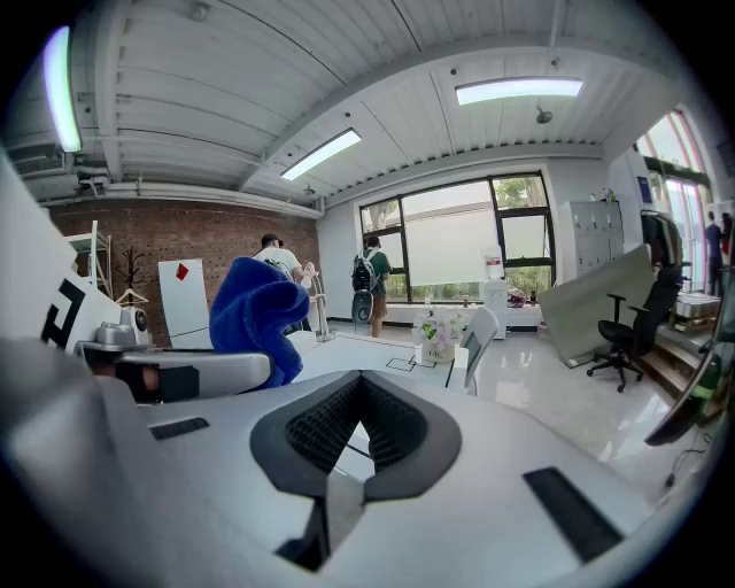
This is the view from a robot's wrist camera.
**Question:** Could you check if the flower pot is closer to the camera than 110 cm? Answer "None" if you can't see it.
**Answer:** yes

**Question:** Guess how far point (x=333, y=334) is from the lens.
**Answer:** 96 cm

